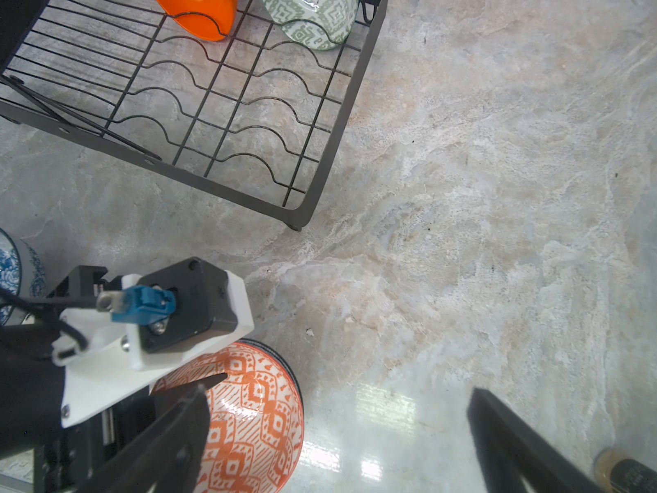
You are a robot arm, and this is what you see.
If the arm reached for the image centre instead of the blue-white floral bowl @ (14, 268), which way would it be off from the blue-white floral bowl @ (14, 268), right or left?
right
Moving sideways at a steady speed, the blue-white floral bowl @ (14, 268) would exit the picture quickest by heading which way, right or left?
left
